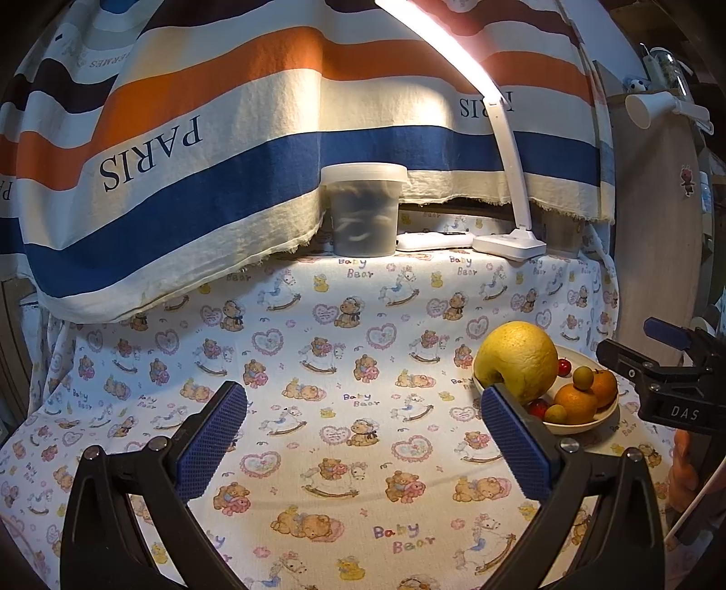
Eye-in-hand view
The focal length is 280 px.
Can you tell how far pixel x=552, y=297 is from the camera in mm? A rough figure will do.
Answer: I'd say 365 mm.
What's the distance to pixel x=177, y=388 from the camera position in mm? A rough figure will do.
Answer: Depth: 275 mm.
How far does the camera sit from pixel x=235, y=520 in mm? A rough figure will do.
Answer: About 137 mm from the camera.
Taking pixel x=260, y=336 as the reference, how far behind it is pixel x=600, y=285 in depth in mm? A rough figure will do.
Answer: by 82 mm
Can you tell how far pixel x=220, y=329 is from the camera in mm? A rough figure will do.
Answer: The depth is 287 mm.
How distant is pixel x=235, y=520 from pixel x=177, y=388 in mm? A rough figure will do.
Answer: Straight line: 200 mm.
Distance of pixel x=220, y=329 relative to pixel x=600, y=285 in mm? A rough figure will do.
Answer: It comes to 618 mm.
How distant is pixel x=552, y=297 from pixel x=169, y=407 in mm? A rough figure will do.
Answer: 551 mm
